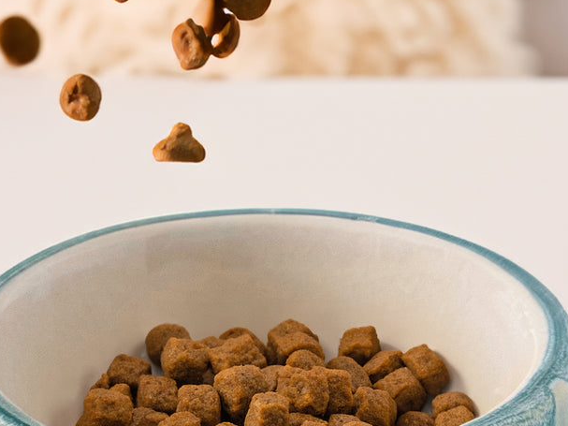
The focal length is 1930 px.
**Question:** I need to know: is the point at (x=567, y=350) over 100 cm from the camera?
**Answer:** no

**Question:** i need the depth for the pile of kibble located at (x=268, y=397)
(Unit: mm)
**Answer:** 499 mm

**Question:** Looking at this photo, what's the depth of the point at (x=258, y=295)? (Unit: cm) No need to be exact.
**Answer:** 57 cm

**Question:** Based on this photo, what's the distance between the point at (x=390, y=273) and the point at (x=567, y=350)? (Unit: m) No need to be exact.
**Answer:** 0.09 m

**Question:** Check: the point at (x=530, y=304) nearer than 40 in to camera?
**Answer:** yes

